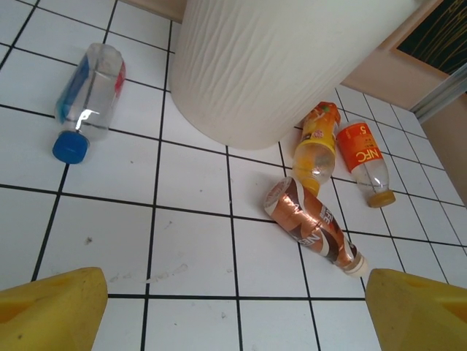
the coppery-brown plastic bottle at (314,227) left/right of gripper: Right
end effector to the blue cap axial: 206 millimeters
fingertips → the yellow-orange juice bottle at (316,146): 381 millimeters
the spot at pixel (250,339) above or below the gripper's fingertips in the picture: Below
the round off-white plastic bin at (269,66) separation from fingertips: 269 millimeters
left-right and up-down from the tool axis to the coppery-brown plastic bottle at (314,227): Right by 99 millimeters and down by 143 millimeters
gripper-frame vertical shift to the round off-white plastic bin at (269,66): Up by 41 millimeters
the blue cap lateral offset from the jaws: Left by 167 millimeters
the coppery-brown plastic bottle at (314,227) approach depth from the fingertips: 226 millimeters
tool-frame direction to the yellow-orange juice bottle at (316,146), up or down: Down
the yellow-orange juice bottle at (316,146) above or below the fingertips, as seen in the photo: Above
